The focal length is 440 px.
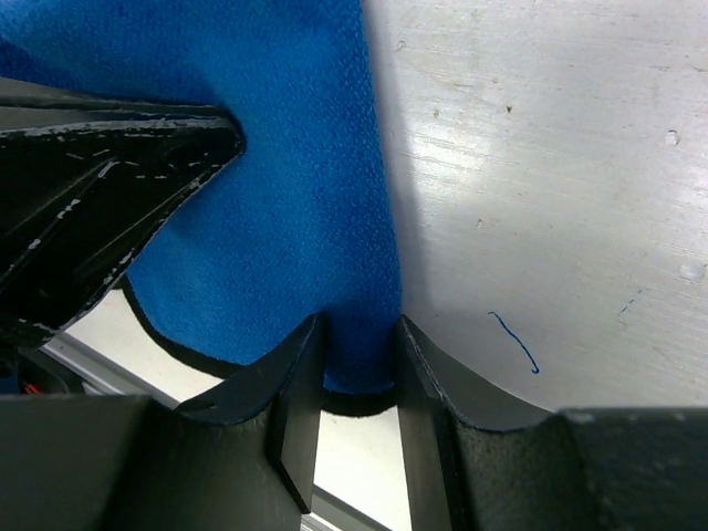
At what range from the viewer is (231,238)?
0.155m

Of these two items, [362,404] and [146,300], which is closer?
[362,404]

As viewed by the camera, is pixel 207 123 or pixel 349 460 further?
pixel 349 460

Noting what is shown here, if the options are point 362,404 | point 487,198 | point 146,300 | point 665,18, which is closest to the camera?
point 665,18

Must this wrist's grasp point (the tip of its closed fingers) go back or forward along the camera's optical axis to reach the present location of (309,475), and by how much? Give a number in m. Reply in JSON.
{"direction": "back", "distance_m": 0.042}

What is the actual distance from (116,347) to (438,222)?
252 mm

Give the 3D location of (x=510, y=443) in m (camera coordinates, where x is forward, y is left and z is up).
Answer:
(0.043, -0.015, -0.017)

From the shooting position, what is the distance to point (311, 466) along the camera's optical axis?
0.113m

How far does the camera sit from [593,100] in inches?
3.70

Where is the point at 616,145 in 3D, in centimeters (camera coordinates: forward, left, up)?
(9.5, -5.6, 2.8)

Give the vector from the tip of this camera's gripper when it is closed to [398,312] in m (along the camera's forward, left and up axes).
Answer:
(-0.008, -0.013, 0.005)

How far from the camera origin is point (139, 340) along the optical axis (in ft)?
0.857

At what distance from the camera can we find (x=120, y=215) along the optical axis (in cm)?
12.4

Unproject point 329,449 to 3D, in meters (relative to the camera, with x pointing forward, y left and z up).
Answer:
(0.208, 0.016, -0.085)

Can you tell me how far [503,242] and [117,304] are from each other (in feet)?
0.755

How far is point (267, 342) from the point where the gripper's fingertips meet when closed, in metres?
0.041

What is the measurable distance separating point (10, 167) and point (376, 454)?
164 millimetres

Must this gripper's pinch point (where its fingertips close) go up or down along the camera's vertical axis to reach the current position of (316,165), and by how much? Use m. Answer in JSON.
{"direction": "up", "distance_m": 0.049}

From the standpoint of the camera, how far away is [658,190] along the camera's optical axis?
9.5cm

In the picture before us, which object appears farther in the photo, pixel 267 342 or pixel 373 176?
pixel 267 342

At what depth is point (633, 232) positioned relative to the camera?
101 millimetres

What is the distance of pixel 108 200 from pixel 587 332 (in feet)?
0.449

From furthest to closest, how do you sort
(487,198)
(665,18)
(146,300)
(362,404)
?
(146,300) → (362,404) → (487,198) → (665,18)

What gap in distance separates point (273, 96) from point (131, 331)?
0.200 metres

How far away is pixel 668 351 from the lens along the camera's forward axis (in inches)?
4.29

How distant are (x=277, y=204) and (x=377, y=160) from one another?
3.7 centimetres

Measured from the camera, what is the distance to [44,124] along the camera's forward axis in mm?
101
